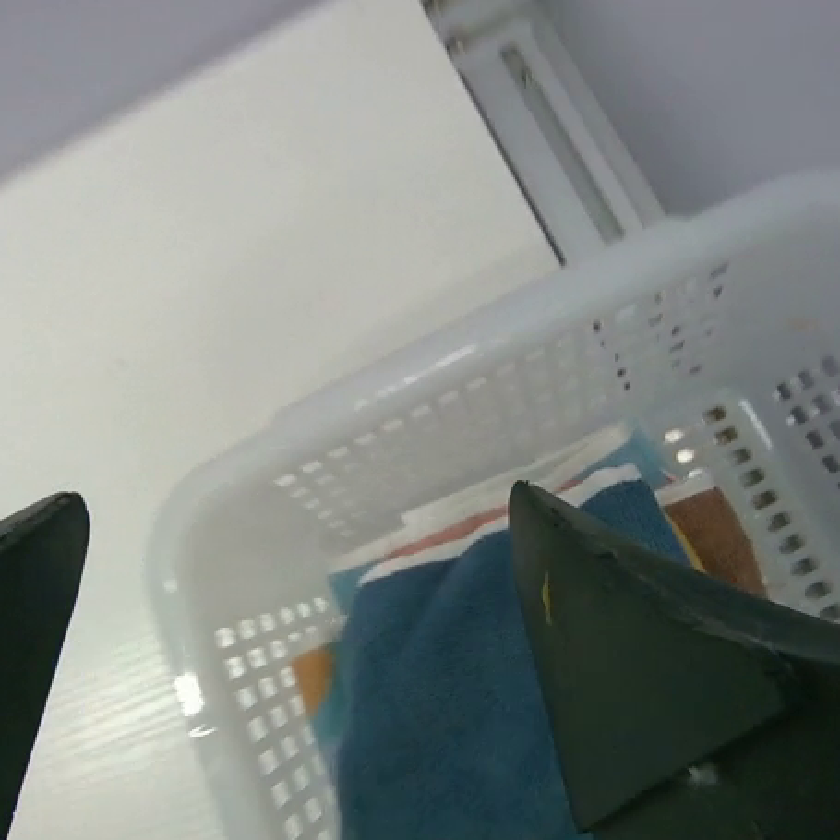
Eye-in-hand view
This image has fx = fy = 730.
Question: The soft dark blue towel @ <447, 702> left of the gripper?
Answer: no

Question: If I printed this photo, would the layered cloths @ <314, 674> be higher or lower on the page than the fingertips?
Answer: lower

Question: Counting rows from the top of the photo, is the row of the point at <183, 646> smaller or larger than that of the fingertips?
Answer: larger

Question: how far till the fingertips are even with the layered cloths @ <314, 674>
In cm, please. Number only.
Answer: 1.2

